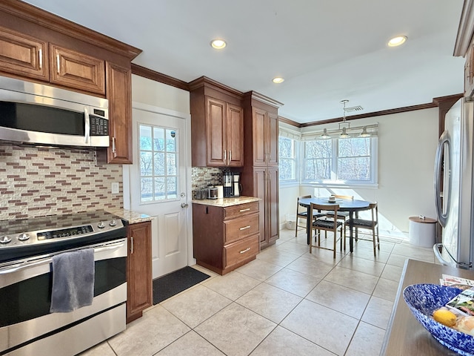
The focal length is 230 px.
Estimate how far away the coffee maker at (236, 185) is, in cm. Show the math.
Endpoints: (236, 173), (236, 196)
Real size ≈ 36.9 cm
Size in pixels = 196 − 173 = 23 px
Distance from the camera = focal length × real size / size in pixels = 230 × 36.9 / 23 = 369.0 cm
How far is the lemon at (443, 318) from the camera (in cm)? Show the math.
Endpoints: (434, 311), (456, 322)
Real size ≈ 7.7 cm
Size in pixels = √((456 − 434)² + (322 − 311)²) = 25 px
Distance from the camera = focal length × real size / size in pixels = 230 × 7.7 / 25 = 70.8 cm
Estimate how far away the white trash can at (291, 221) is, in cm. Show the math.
Endpoints: (291, 216), (290, 230)
Real size ≈ 31.0 cm
Size in pixels = √((291 − 290)² + (230 − 216)²) = 14 px
Distance from the camera = focal length × real size / size in pixels = 230 × 31.0 / 14 = 509.3 cm
